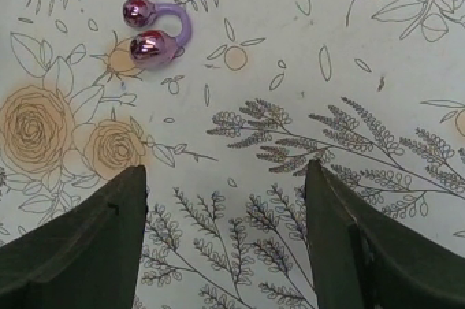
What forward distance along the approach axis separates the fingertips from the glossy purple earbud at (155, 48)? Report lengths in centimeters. 6.8
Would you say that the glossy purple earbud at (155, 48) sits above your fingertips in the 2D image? yes
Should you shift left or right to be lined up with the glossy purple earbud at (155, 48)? left
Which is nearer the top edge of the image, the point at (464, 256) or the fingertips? the fingertips
